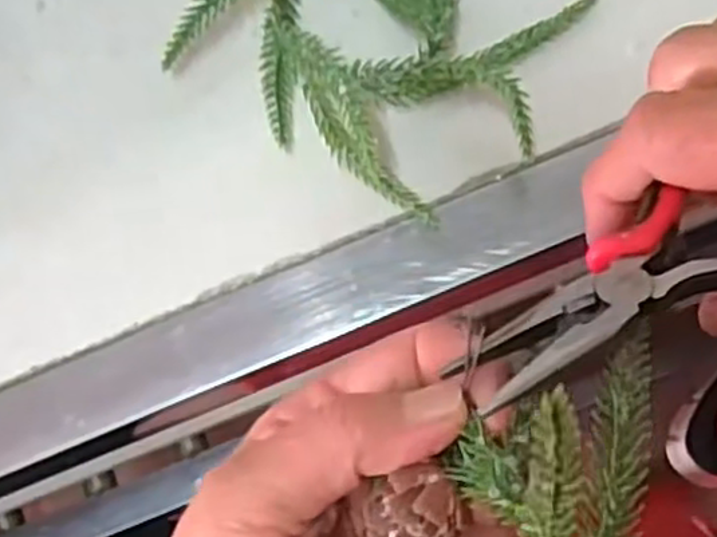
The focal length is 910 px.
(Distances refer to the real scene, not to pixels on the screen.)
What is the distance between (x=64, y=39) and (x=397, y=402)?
21.9 cm

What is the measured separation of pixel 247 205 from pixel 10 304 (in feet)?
0.294

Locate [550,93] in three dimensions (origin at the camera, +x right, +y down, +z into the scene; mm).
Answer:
(65, -58, 313)

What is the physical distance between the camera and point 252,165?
12.76 inches

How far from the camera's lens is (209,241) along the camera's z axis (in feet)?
1.050

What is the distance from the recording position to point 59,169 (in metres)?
0.334

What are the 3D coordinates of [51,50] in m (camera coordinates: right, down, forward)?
(-0.109, -0.076, 0.347)

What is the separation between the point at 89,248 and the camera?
12.85 inches

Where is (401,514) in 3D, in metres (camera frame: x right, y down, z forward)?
(0.009, 0.053, 0.188)

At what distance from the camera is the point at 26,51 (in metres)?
0.348

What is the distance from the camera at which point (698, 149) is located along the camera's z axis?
204mm

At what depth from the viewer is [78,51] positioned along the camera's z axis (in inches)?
13.59

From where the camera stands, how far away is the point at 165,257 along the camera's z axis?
32.1 cm

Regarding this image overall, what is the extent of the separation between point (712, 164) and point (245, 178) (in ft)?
0.553

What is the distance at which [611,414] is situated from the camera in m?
0.189
